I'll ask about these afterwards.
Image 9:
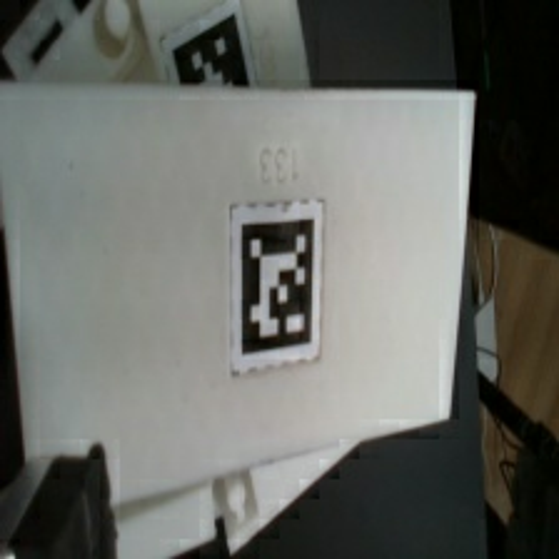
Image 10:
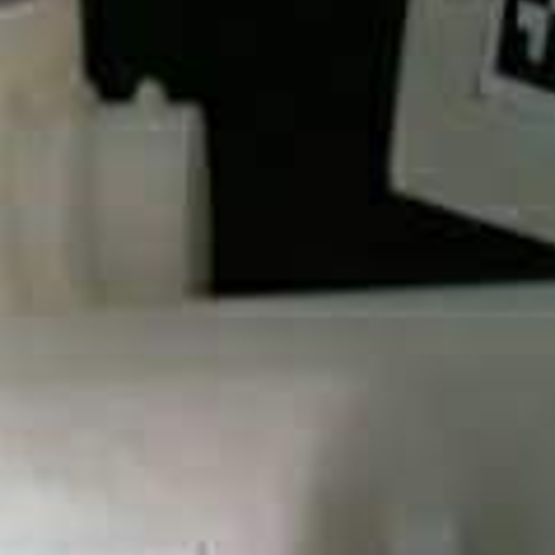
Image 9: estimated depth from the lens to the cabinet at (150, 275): 9 centimeters
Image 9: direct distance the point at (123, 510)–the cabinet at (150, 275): 6 centimeters
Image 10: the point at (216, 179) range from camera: 14 centimeters
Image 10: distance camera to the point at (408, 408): 7 centimeters
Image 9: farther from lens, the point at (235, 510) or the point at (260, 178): the point at (235, 510)
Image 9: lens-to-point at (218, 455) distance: 10 centimeters
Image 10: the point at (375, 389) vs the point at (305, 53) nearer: the point at (375, 389)
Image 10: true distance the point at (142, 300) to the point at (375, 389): 4 centimeters
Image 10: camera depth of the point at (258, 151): 14 centimeters
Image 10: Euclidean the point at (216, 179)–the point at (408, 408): 8 centimeters
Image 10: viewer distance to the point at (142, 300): 10 centimeters
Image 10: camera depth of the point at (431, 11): 12 centimeters
